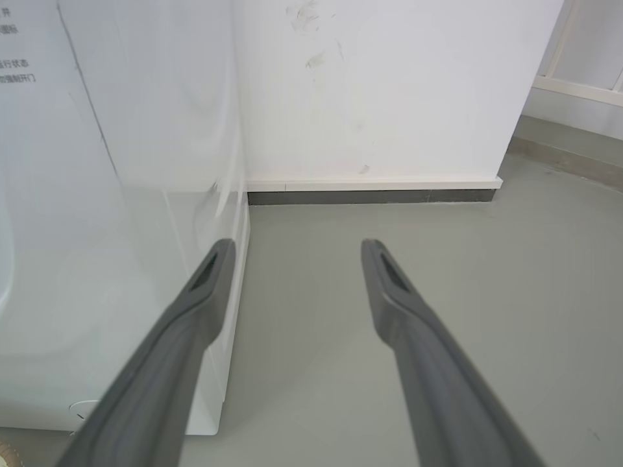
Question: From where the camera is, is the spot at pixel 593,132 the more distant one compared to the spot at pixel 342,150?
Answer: yes

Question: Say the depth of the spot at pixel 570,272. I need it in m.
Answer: It's about 0.729 m away.

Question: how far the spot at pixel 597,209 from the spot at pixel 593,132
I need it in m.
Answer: It comes to 0.480 m.

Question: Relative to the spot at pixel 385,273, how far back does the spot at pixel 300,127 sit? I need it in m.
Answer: Around 0.686 m, I think.

